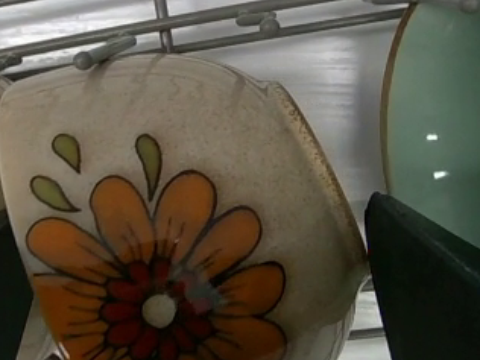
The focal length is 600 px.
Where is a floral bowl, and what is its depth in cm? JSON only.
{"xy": [183, 219], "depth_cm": 12.4}
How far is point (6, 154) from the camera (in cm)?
12.5
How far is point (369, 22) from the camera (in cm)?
22.6
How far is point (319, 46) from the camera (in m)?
0.236
